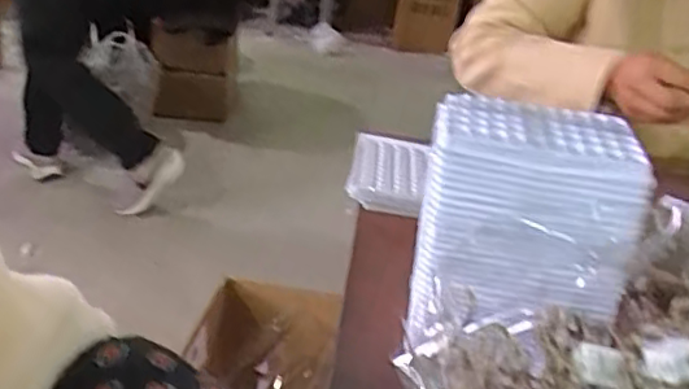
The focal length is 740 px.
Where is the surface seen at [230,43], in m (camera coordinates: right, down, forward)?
(-0.396, -0.525, 2.562)

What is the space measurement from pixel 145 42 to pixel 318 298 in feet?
4.896

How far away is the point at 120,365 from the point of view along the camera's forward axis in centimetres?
30.9

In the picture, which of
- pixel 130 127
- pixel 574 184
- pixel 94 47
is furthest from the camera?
pixel 94 47

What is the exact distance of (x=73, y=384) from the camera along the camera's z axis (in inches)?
11.71

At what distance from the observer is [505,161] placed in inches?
17.24

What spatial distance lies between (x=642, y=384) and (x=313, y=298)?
910mm

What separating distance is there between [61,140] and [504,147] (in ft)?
6.304

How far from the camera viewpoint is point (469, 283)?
1.565 feet

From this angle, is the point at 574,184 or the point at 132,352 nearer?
the point at 132,352

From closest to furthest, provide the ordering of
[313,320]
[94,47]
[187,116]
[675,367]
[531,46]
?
[675,367]
[531,46]
[313,320]
[94,47]
[187,116]

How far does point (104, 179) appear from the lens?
2.050 m

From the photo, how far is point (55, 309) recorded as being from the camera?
12.31 inches

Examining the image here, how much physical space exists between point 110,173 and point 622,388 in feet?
6.093

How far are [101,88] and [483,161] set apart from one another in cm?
161.8

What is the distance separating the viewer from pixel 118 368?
12.06 inches

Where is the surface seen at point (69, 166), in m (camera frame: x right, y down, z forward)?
(-0.793, -0.080, 2.127)

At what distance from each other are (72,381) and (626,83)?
67.6 cm

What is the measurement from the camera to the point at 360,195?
2.196 feet

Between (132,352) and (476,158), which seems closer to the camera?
(132,352)

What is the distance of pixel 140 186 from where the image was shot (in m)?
1.942

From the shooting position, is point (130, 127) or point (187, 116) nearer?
point (130, 127)

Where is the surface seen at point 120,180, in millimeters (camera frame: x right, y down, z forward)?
(-614, -37, 2020)
